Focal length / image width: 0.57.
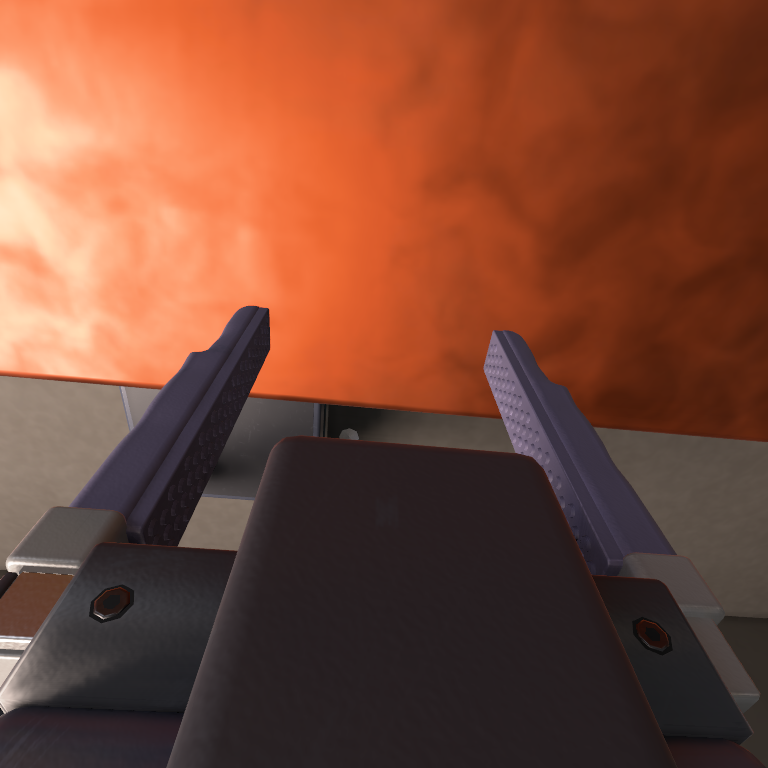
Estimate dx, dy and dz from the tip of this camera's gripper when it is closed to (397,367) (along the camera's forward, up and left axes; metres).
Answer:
(0.194, -0.003, -0.012)

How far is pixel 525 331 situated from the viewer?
34.6cm

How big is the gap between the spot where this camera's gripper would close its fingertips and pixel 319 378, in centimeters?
20.6

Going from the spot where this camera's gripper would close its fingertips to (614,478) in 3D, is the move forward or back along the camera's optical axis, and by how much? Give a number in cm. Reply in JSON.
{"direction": "back", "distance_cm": 6.8}

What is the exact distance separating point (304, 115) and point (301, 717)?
30.7 centimetres

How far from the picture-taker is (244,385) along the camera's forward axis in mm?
136

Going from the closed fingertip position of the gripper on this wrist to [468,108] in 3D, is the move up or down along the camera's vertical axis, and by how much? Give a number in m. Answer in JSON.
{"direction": "up", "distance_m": 0.148}

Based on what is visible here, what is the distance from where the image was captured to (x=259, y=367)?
0.154 meters

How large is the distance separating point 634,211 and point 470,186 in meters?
0.112

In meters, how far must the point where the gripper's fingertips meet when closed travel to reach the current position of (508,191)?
0.186

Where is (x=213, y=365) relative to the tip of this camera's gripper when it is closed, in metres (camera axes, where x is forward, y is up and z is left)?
(-0.046, -0.012, 0.045)

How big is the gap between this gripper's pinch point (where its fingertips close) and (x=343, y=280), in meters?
0.169

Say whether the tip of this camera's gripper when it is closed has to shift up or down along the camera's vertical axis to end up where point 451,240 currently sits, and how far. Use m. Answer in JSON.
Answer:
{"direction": "up", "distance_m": 0.082}

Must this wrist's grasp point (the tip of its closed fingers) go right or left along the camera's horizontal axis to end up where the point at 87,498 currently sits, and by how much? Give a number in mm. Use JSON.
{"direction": "left", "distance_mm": 51}

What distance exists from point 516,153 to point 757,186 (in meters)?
0.160

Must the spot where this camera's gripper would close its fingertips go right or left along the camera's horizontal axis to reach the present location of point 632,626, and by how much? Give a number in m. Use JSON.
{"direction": "right", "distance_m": 0.034}

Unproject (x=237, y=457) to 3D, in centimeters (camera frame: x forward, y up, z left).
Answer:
(117.7, -19.2, 38.3)

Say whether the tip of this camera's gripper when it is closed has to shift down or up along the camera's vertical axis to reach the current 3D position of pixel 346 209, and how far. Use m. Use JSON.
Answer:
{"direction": "up", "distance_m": 0.099}

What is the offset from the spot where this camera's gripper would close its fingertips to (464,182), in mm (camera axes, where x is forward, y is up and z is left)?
(123, 113, -53)

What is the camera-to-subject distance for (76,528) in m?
0.071
